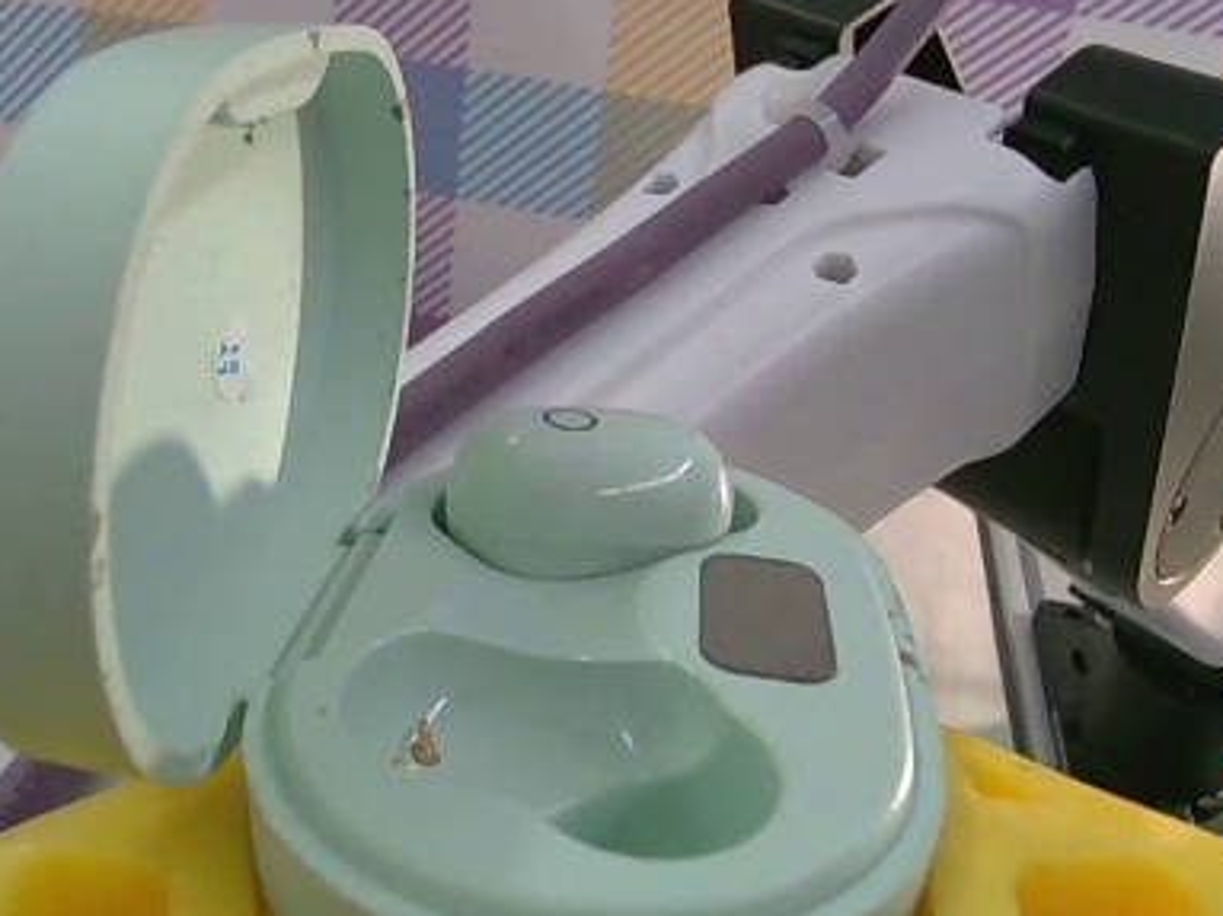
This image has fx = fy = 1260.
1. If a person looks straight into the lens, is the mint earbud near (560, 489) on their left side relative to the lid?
Yes.
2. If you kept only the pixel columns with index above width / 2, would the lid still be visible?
No.
